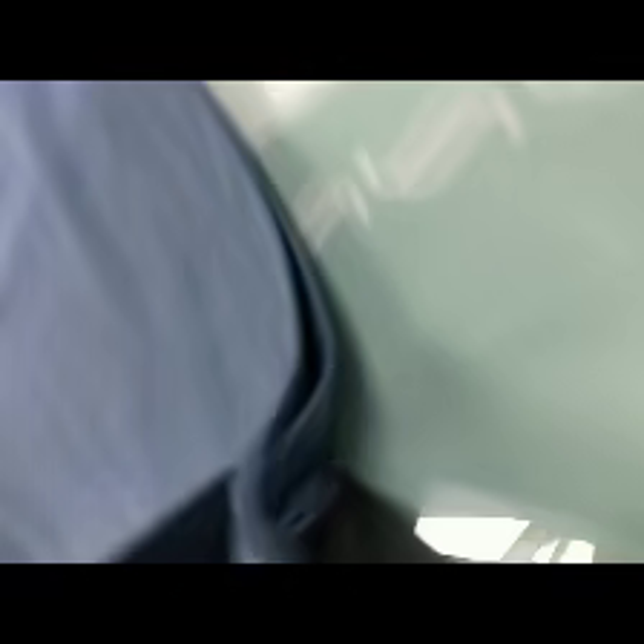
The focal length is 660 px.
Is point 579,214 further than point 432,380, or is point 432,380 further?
point 432,380

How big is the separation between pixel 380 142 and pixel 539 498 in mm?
80

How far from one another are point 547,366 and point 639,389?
16mm

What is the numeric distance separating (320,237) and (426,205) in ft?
0.096

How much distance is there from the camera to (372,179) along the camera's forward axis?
13.0 cm

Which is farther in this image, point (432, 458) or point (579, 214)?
point (432, 458)

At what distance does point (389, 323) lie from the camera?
0.474ft

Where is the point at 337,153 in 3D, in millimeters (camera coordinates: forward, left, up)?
(133, -12, 41)

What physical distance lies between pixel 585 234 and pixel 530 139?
1.8cm

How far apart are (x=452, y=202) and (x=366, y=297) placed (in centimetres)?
3.2

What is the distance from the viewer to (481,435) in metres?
0.142

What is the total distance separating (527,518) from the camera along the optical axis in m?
0.143

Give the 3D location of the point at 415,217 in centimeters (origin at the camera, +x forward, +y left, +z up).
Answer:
(12.7, -2.6, 2.7)

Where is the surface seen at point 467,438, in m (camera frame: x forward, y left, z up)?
(0.145, -0.041, -0.018)

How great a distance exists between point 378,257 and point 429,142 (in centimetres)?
2.7

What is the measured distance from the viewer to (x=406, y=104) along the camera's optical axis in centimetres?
11.8

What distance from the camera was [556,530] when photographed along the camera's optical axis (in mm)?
140

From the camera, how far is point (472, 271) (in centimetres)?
12.4

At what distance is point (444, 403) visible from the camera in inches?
5.72

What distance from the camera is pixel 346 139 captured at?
0.426ft
